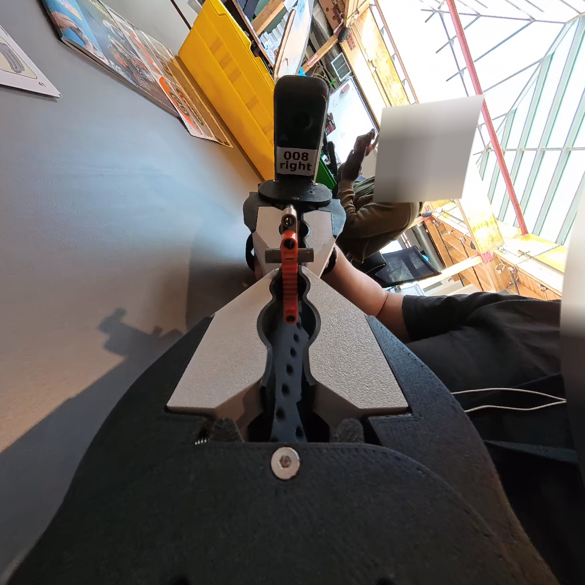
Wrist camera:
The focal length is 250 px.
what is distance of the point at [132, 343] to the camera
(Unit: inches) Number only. 5.3
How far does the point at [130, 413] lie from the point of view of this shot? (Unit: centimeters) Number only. 6.3
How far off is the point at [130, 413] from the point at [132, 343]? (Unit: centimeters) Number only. 8.5
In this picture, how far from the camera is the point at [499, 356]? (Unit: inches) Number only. 10.9
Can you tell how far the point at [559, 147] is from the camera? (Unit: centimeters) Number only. 482.1
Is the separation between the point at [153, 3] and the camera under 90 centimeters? yes
